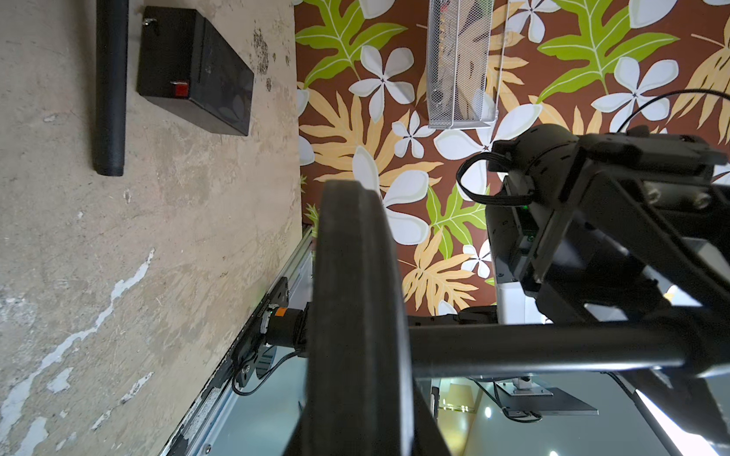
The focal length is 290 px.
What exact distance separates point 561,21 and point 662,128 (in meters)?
0.298

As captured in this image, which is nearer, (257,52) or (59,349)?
(59,349)

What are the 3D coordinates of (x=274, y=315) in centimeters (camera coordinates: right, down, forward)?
(-16.0, 14.6, 52.2)

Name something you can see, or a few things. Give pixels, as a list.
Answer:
- rod (542, 349)

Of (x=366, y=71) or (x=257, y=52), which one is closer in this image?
(x=257, y=52)

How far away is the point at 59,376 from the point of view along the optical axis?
206mm

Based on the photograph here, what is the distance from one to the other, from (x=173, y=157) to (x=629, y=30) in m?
0.787

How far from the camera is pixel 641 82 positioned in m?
0.566

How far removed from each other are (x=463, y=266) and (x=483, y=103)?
0.374 metres

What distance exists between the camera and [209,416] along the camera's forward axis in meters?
0.395

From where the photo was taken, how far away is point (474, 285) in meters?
0.783

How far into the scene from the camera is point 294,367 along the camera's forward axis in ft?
2.516

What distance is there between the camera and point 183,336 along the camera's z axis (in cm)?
32.9

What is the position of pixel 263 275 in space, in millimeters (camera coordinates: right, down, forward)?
(-182, 80, 528)

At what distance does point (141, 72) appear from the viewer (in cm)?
24.1

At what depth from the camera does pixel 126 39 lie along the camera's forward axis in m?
0.202

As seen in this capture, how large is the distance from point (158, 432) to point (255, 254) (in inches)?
9.44

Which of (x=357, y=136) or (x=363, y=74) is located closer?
(x=363, y=74)
